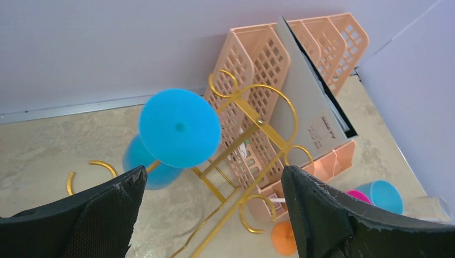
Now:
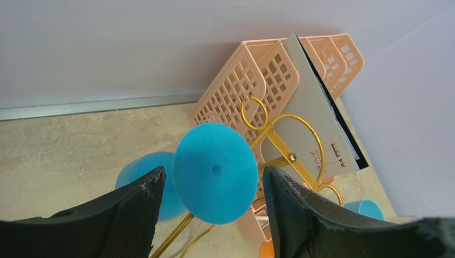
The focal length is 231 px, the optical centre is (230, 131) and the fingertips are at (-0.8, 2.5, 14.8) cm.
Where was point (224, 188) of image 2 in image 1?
[187, 141]
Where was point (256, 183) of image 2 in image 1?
[218, 139]
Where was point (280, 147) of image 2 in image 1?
[250, 113]
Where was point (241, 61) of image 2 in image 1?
[232, 47]
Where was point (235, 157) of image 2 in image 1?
[198, 115]
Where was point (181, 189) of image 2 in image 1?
[150, 145]
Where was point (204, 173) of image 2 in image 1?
[169, 130]
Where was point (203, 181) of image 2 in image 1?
[167, 135]
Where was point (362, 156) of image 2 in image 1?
[352, 127]
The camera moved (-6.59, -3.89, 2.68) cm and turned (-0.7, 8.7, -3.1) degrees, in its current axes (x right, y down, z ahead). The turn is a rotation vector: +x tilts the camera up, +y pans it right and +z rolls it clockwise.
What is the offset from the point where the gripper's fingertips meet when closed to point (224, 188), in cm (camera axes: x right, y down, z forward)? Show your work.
In image 1: (187, 141)
Lens distortion: small
Without the rotation = (187, 141) rotated by (0.7, -8.7, 3.1) degrees = (149, 135)
Shift in x = 149 − 224 = -75 px
Pixels from centre = 149 − 230 = -81 px
Depth = (focal length × move right − pixels from centre × move ahead) ÷ shift = (231 × (-6.59) − (-81) × 2.68) ÷ (-75) = (-1522.29 − (-217.08)) ÷ (-75) = -1305.21 ÷ (-75) = 17.4 cm
Right of the camera = (x − centre x) × depth ÷ focal length = (224 − 230) × 17.4 ÷ 231 = -0.5 cm
Down from the camera = (y − centre y) × depth ÷ focal length = (188 − 131) × 17.4 ÷ 231 = 4.3 cm
From the fingertips = (right, down, depth) − fingertips = (-0.5, 4.3, 17.4) − (-0.8, 2.5, 14.8) = (0.3, 1.8, 2.6) cm
Is that point where the fingertips would close? no
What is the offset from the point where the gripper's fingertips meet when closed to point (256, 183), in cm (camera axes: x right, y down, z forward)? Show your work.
In image 1: (218, 139)
Lens distortion: small
Without the rotation = (218, 139) rotated by (0.7, -8.7, 3.1) degrees = (182, 135)
Shift in x = 182 − 256 = -74 px
Pixels from centre = 182 − 230 = -48 px
Depth = (focal length × move right − pixels from centre × move ahead) ÷ shift = (231 × (-6.59) − (-48) × 2.68) ÷ (-74) = (-1522.29 − (-128.64)) ÷ (-74) = -1393.65 ÷ (-74) = 18.8 cm
Right of the camera = (x − centre x) × depth ÷ focal length = (256 − 230) × 18.8 ÷ 231 = 2.1 cm
Down from the camera = (y − centre y) × depth ÷ focal length = (183 − 131) × 18.8 ÷ 231 = 4.2 cm
From the fingertips = (right, down, depth) − fingertips = (2.1, 4.2, 18.8) − (-0.8, 2.5, 14.8) = (2.9, 1.7, 4.0) cm
Is that point where the fingertips would close? no
